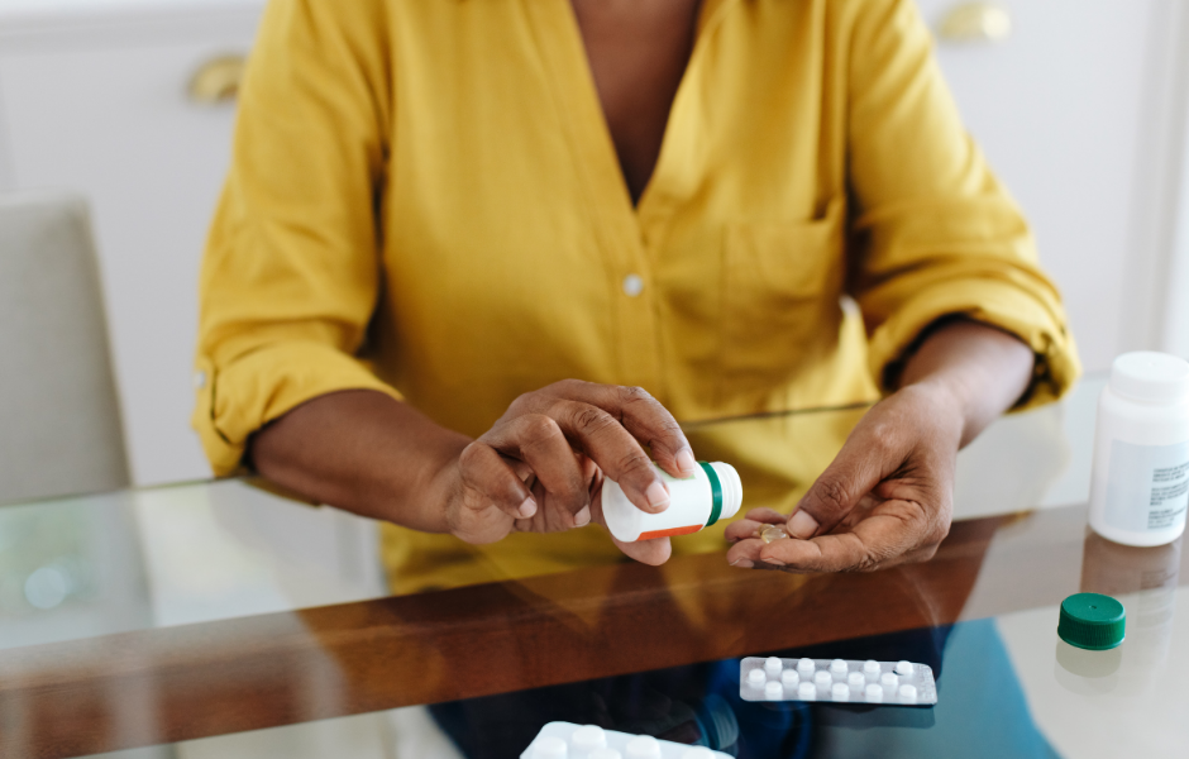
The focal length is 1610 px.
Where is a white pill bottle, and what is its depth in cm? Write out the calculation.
Location: (683, 504)
Edge pixels: (607, 523), (741, 487)
Size in pixels = √((741 - 607)² + (523 - 487)²) = 139 px
True size ≈ 6.9 cm
Distance from the camera = focal length × true size / size in pixels = 1610 × 6.9 / 139 = 79.9 cm
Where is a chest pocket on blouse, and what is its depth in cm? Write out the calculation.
Location: (778, 301)
Edge pixels: (743, 405), (839, 197)
Size in pixels = √((839 - 743)² + (405 - 197)²) = 229 px
True size ≈ 16.0 cm
Distance from the camera = focal length × true size / size in pixels = 1610 × 16.0 / 229 = 112.5 cm
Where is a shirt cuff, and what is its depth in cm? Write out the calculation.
Location: (267, 392)
Edge pixels: (191, 423), (353, 357)
Size in pixels = √((353 - 191)² + (423 - 357)²) = 175 px
True size ≈ 11.0 cm
Distance from the camera = focal length × true size / size in pixels = 1610 × 11.0 / 175 = 101.2 cm
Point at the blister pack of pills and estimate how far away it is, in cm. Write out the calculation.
Location: (837, 682)
Edge pixels: (739, 677), (936, 684)
Size in pixels = √((936 - 739)² + (684 - 677)²) = 197 px
True size ≈ 9.9 cm
Distance from the camera = focal length × true size / size in pixels = 1610 × 9.9 / 197 = 80.9 cm
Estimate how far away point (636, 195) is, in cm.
109.9
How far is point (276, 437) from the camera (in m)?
1.010
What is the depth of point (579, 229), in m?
1.077
